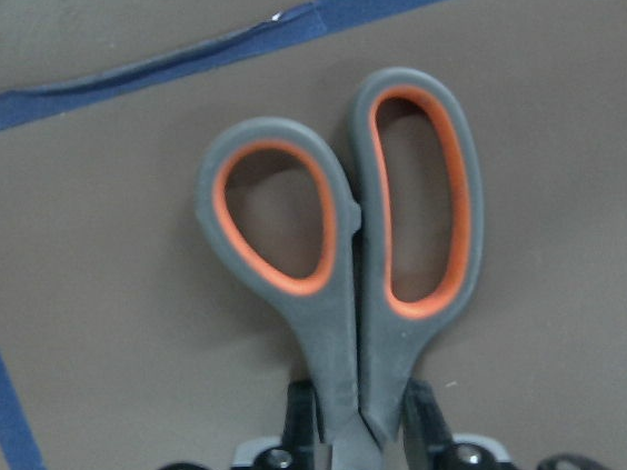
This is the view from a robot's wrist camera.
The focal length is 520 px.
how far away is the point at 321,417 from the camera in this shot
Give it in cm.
about 14.8 cm
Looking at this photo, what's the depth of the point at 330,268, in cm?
about 14.2 cm
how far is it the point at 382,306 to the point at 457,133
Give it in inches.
about 2.1 in
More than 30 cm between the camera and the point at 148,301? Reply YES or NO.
NO
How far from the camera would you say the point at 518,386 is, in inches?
about 6.4 in
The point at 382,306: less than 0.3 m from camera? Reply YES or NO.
YES
